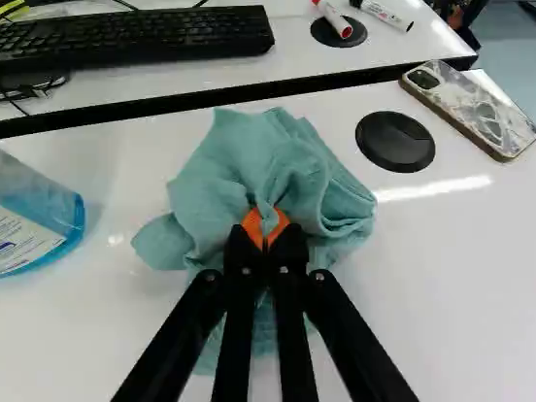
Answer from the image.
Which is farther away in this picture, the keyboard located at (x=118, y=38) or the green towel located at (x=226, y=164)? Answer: keyboard
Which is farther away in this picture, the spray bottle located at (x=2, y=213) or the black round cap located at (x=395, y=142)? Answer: black round cap
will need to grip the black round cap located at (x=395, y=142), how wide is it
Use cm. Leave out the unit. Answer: 9.1
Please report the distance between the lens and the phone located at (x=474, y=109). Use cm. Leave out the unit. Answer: 28.2
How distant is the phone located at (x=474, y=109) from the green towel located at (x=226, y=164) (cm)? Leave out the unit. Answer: 32.0
